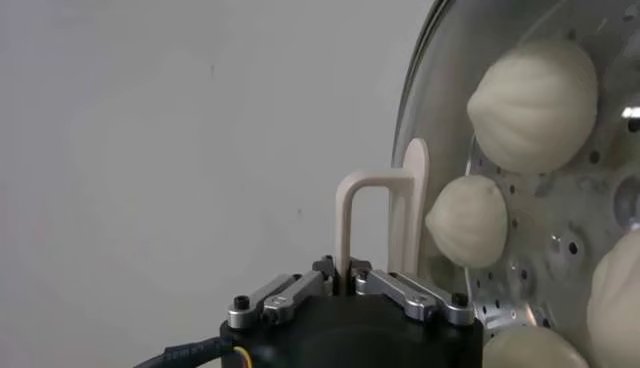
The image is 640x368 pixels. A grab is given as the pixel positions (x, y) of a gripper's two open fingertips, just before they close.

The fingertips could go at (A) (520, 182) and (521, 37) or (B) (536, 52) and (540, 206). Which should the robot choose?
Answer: A

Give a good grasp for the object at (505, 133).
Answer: [[517, 43], [527, 181]]

